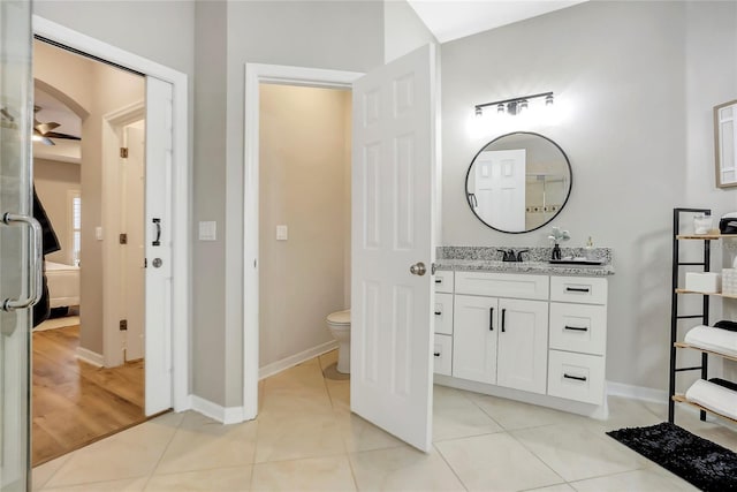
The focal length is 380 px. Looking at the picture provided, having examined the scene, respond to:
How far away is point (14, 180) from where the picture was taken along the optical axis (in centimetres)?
114

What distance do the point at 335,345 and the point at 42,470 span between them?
221 centimetres

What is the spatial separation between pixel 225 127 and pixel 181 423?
1703 millimetres

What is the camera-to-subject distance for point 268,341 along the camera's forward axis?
2930mm

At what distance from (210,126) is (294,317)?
64.4 inches

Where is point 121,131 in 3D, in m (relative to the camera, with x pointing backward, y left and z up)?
(-3.06, 2.00, 0.92)

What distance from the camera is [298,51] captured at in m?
2.23

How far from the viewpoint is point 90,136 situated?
3.10 meters

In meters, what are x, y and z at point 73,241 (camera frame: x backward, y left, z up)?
(-6.57, 5.14, 0.08)

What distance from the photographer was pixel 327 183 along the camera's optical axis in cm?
347

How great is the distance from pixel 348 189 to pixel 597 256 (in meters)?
2.14

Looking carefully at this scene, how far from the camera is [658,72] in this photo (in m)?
2.43

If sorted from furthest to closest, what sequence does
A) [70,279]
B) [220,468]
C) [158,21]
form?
[70,279] → [158,21] → [220,468]

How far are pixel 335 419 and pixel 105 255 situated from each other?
2.29 m

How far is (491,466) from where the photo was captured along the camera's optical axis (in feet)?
5.77

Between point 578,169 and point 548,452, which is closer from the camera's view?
point 548,452

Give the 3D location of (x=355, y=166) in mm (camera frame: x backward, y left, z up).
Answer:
(-2209, 78, 466)

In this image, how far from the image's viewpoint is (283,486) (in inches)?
62.9

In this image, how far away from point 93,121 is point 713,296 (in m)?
4.58

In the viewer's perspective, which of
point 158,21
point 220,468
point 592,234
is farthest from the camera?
point 592,234

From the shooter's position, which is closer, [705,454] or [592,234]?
[705,454]

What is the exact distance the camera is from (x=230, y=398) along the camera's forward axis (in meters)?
2.17
